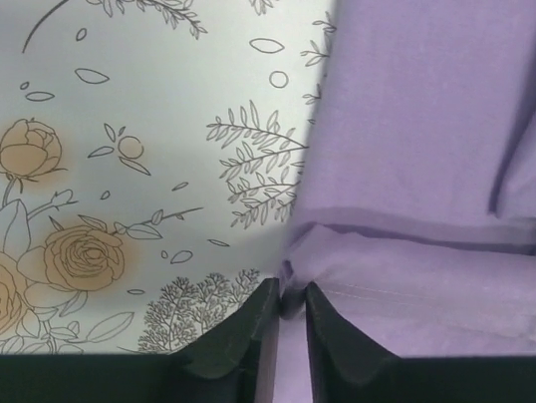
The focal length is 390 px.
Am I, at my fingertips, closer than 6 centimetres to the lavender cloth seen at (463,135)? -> No
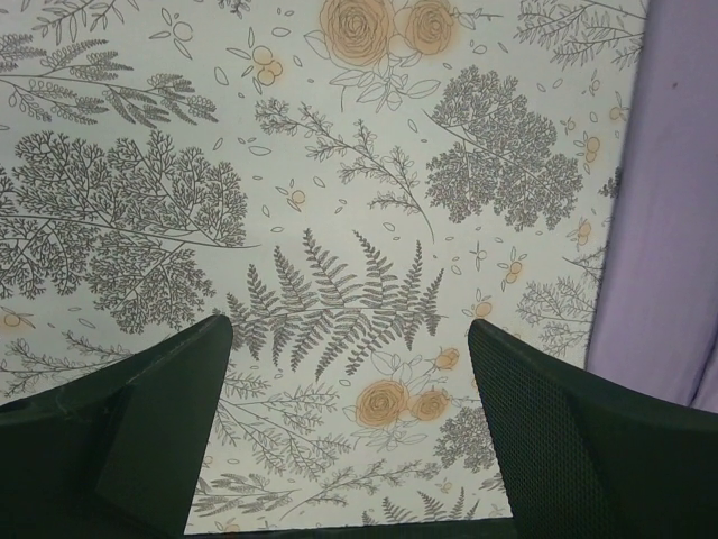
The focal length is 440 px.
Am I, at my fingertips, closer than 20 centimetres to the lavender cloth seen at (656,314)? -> No
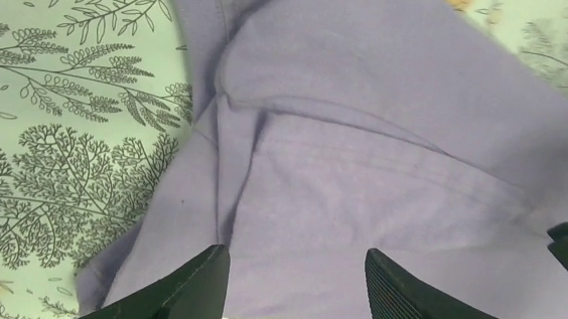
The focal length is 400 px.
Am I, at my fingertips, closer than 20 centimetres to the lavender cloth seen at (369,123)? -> Yes
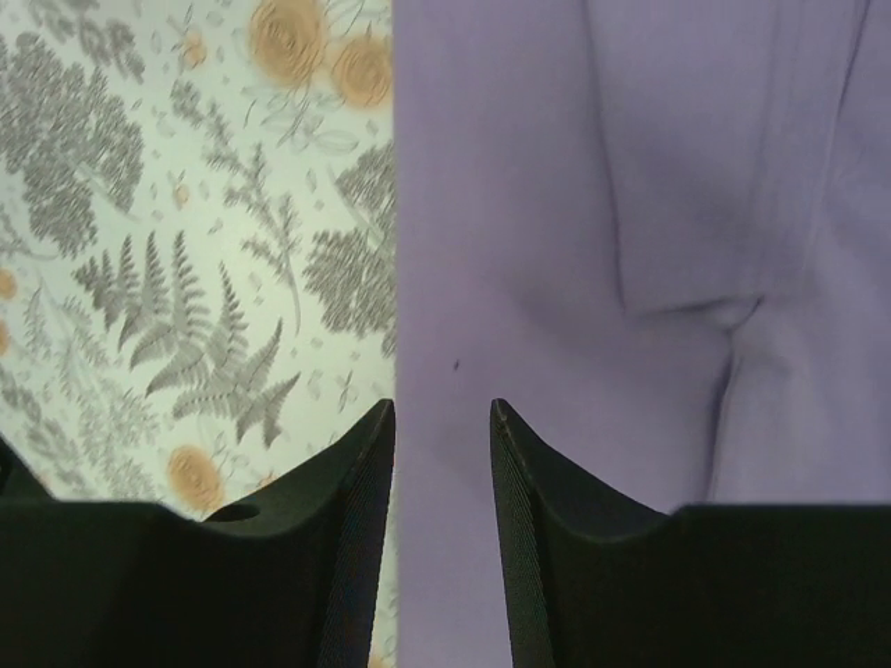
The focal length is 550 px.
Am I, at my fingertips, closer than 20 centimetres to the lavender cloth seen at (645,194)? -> Yes
